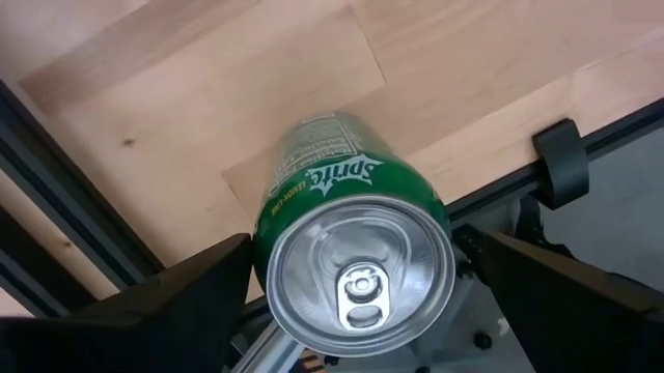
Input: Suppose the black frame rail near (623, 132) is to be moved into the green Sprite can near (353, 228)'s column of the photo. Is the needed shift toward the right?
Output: no
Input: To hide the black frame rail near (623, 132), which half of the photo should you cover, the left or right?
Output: right
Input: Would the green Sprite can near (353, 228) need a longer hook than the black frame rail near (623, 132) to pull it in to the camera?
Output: no
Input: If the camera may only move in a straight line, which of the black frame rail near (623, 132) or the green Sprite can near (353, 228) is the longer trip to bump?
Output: the black frame rail
